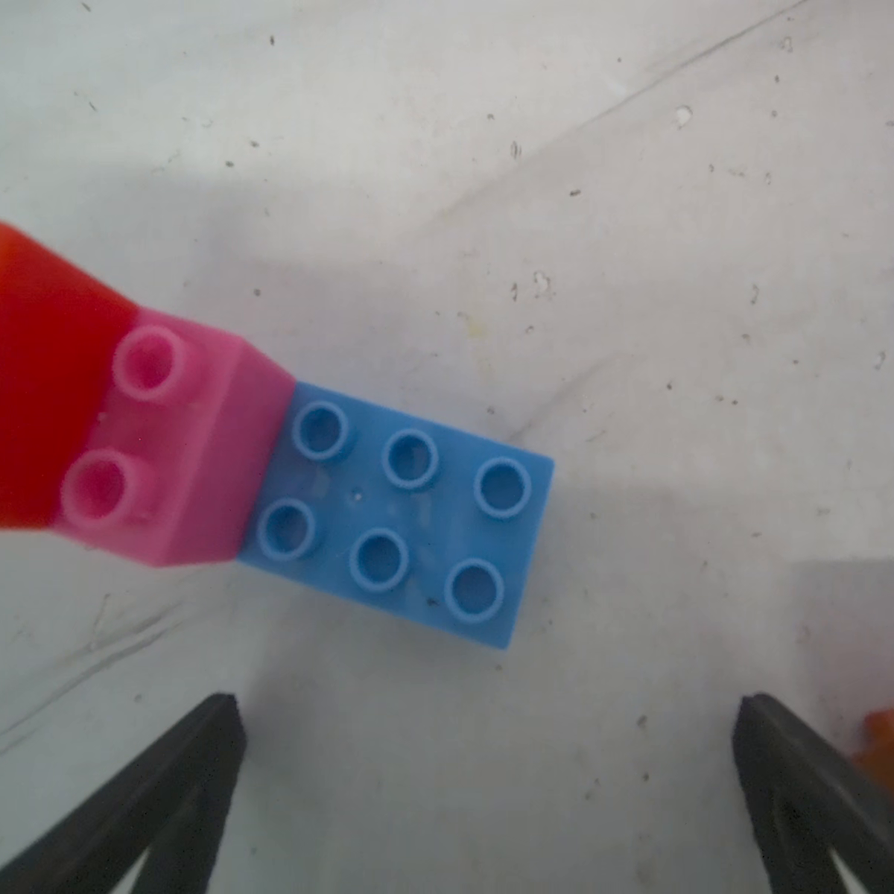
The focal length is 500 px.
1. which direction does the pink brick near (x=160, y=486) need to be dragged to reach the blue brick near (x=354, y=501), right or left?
Right
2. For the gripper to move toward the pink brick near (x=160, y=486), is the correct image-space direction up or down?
Up
